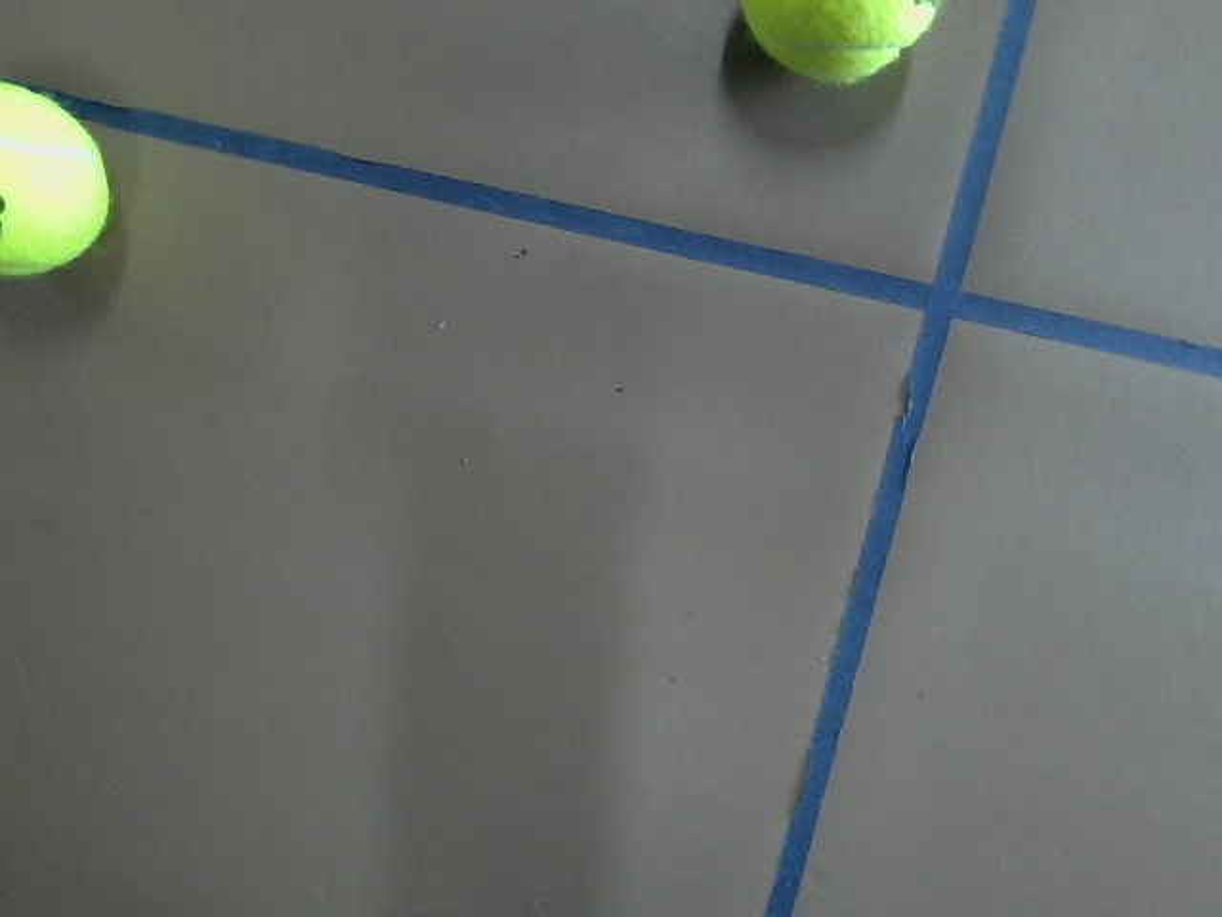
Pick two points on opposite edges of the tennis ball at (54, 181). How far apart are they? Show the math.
Actual size ≈ 5.8 cm
Opposite edges: (54, 104), (54, 266)
Size in the image = 266 − 104 = 162 px
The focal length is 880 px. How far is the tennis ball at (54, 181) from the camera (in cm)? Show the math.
Distance from the camera = focal length × actual size / size in the image = 880 × 5.8 / 162 = 31.5 cm
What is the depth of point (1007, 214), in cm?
32.4
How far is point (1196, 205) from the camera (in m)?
0.317
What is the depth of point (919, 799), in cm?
34.1
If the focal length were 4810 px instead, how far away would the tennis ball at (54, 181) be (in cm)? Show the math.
Distance from the camera = focal length × actual size / size in the image = 4810 × 5.8 / 162 = 172.2 cm
